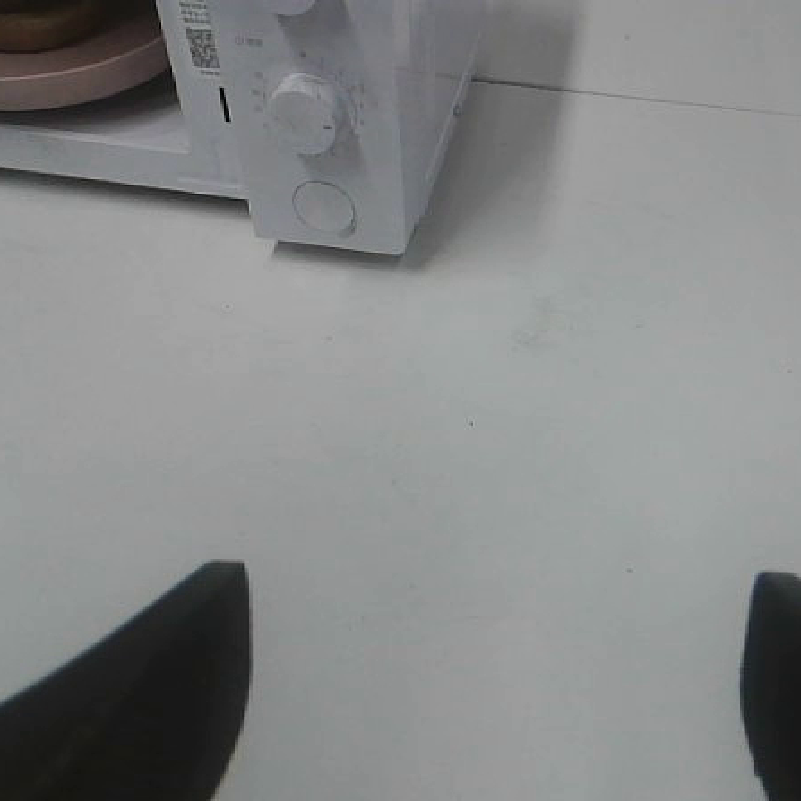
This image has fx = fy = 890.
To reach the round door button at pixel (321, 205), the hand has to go left.
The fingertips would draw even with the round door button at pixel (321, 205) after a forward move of 41.8 centimetres.
